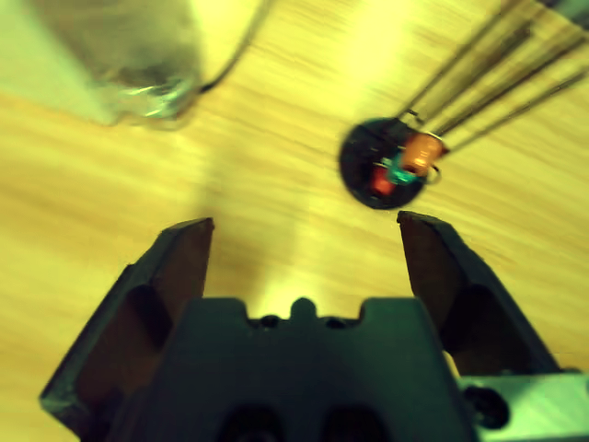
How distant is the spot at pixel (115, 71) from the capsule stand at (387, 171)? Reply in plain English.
The distance from the capsule stand at (387, 171) to the spot at pixel (115, 71) is 9 in.

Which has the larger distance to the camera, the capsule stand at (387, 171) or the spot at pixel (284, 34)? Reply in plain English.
Comparing the spot at pixel (284, 34) and the capsule stand at (387, 171), the more distant object is the spot at pixel (284, 34).

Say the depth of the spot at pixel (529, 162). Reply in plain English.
In camera coordinates, the spot at pixel (529, 162) has a depth of 14 in.

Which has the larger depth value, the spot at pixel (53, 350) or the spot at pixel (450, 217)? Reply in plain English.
Checking the spot at pixel (53, 350) against the spot at pixel (450, 217), the farther from the camera turns out to be the spot at pixel (450, 217).

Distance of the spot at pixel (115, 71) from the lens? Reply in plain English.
From the viewpoint of this photo, the spot at pixel (115, 71) is 8 in away.

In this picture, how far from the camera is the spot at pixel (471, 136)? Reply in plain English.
The depth at the spot at pixel (471, 136) is 14 in.

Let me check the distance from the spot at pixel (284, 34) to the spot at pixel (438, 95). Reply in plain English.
distance from the spot at pixel (284, 34) to the spot at pixel (438, 95) is roughly 8 in

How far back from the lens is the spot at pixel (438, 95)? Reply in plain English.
Measured from the camera, the spot at pixel (438, 95) is 14 in away.

